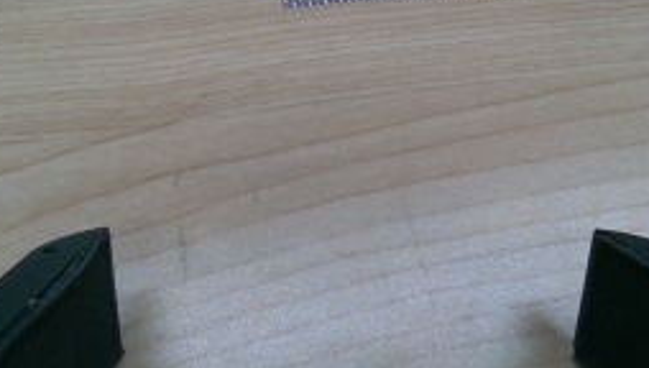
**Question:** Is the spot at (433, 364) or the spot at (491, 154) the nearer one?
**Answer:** the spot at (433, 364)

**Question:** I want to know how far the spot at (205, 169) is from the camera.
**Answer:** roughly 11.9 centimetres

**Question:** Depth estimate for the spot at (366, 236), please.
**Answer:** roughly 11.3 centimetres

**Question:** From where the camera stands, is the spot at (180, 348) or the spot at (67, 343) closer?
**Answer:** the spot at (67, 343)

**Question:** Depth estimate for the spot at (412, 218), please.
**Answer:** roughly 11.6 centimetres

